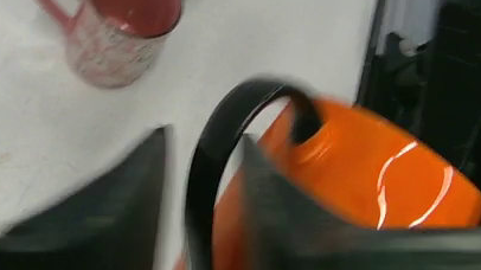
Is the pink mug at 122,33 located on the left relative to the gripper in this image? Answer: Yes.
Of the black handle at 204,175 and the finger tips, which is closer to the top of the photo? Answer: The finger tips.
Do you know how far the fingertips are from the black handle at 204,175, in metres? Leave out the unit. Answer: 0.025
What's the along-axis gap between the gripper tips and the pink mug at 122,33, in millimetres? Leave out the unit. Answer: 198
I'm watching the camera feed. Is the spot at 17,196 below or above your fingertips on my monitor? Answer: Below.
